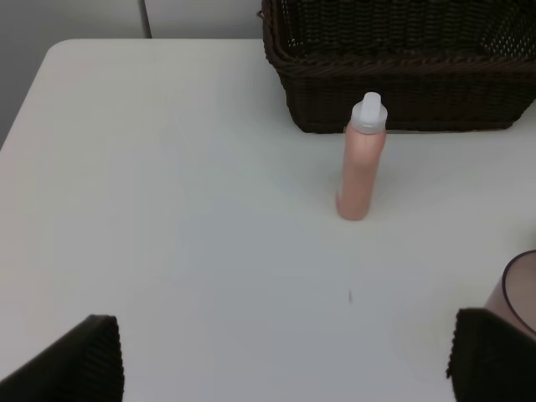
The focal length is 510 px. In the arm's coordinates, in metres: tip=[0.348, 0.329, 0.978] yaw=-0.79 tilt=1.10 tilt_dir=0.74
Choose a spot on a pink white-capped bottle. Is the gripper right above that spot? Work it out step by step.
Pink white-capped bottle: at (362, 160)
Spot straight below the gripper: below the image
Error right in the image: about 0.083 m
Error up in the image: about 0.232 m
Image right, in the arm's axes = (cos(yaw), sin(yaw)) = (cos(-0.79), sin(-0.79)) = (0.704, -0.710)
Image up, in the arm's axes = (-sin(yaw), cos(yaw)) = (0.710, 0.704)
Move = error right * image right + error up * image up = 0.083 * (0.704, -0.710) + 0.232 * (0.710, 0.704) = (0.223, 0.104) m
New position = tip + move = (0.348, 0.329) + (0.223, 0.104) = (0.571, 0.433) m
Length of the move = sqrt(0.223^2 + 0.104^2) = 0.246 m
Lined up (within 0.02 m)? 0.246 >= 0.02, so no
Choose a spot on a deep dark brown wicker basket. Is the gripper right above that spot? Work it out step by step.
Deep dark brown wicker basket: at (402, 93)
Spot straight below the gripper: below the image
Error right in the image: about 0.138 m
Error up in the image: about 0.339 m
Image right, in the arm's axes = (cos(yaw), sin(yaw)) = (cos(-0.79), sin(-0.79)) = (0.704, -0.710)
Image up, in the arm's axes = (-sin(yaw), cos(yaw)) = (0.710, 0.704)
Move = error right * image right + error up * image up = 0.138 * (0.704, -0.710) + 0.339 * (0.710, 0.704) = (0.338, 0.141) m
New position = tip + move = (0.348, 0.329) + (0.338, 0.141) = (0.686, 0.470) m
Length of the move = sqrt(0.338^2 + 0.141^2) = 0.366 m
Lined up (within 0.02 m)? 0.366 >= 0.02, so no
